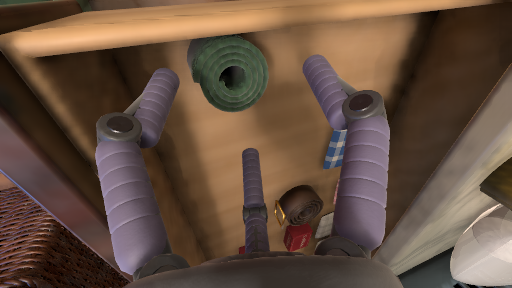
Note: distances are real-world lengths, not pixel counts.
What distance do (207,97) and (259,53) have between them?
0.050 meters

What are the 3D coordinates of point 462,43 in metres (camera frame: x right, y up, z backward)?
(0.248, 0.120, -0.242)

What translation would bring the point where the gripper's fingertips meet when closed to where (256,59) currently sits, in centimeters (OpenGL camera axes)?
(0.7, 4.2, -2.1)

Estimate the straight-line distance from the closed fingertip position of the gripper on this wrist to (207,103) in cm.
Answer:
10.5

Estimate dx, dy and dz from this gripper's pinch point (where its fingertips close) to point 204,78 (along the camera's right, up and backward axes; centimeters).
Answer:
(-3.0, 2.6, -1.6)

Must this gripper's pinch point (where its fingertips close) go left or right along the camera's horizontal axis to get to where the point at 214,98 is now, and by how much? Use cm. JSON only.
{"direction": "left", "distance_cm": 2.5}

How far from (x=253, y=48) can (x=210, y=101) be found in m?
0.050

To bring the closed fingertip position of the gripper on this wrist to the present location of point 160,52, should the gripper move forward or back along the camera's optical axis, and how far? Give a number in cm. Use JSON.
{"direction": "forward", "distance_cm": 4.9}

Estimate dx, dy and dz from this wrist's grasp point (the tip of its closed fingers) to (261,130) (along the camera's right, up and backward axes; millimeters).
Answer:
(14, -3, -138)

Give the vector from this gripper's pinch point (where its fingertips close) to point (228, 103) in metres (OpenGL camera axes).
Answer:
(-0.015, 0.012, -0.034)

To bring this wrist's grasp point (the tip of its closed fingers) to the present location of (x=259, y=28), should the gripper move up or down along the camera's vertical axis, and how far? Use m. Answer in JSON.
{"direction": "up", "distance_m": 0.036}

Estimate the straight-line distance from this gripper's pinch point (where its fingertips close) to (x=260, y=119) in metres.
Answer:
0.129

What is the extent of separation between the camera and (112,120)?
7.2 centimetres

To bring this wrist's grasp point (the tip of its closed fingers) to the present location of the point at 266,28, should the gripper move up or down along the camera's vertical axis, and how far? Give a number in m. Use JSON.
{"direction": "up", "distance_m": 0.037}

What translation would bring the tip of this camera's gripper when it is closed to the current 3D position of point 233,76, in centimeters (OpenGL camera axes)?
(-1.3, 4.0, -5.4)

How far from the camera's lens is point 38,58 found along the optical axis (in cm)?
8.0

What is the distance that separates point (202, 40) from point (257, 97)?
0.060 m

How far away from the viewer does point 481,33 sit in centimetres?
22.5

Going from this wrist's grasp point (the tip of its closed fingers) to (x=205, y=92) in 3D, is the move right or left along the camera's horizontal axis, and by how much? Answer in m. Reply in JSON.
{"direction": "left", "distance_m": 0.031}

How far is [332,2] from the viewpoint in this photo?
0.118 meters
